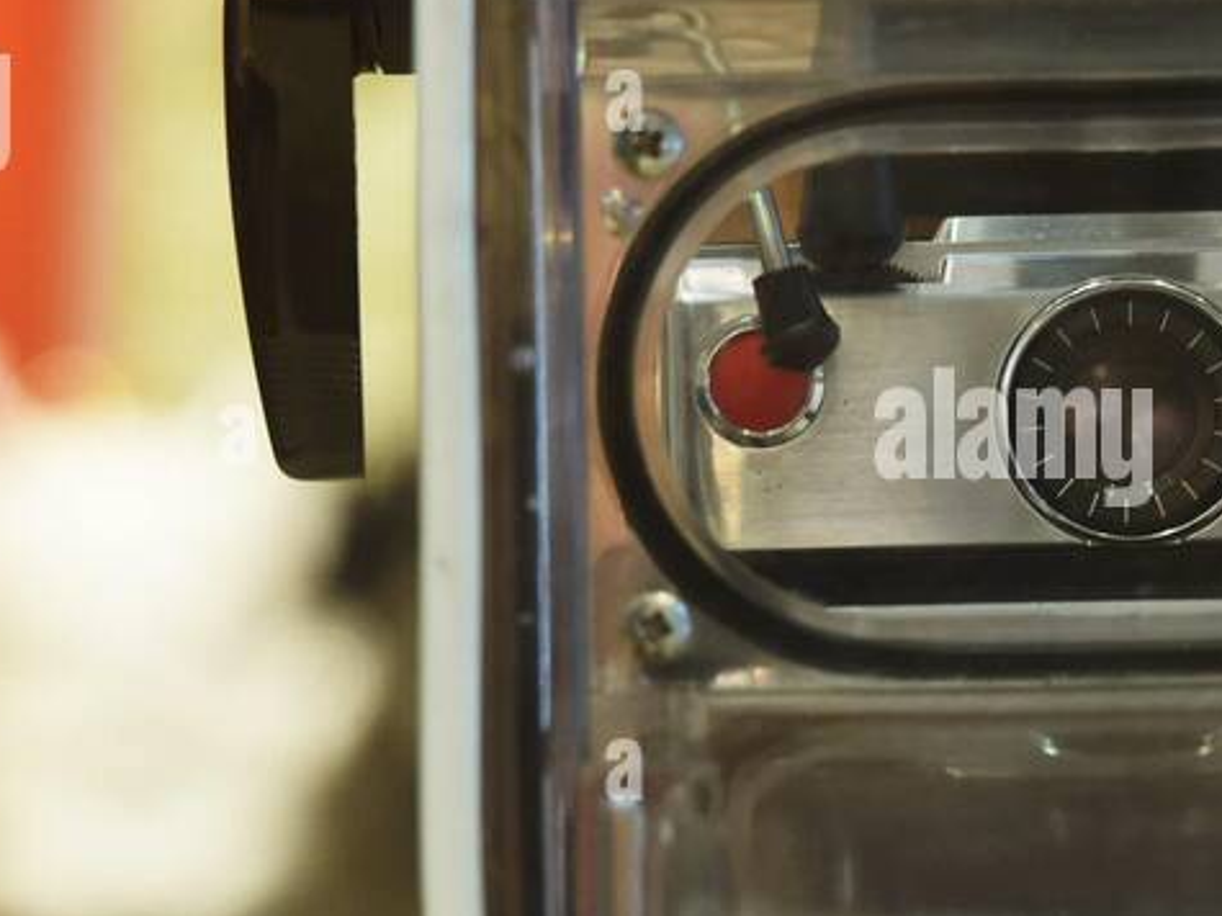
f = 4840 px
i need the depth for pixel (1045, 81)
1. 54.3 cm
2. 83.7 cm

1. 54.3 cm

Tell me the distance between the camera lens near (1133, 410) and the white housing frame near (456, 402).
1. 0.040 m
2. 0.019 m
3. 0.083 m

3. 0.083 m

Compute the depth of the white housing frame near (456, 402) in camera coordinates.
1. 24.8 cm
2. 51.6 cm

2. 51.6 cm

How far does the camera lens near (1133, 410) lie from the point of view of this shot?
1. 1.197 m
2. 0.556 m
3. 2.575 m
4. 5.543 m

2. 0.556 m

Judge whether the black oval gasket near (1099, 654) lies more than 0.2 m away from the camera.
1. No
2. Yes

2. Yes

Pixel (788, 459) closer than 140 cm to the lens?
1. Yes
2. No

1. Yes

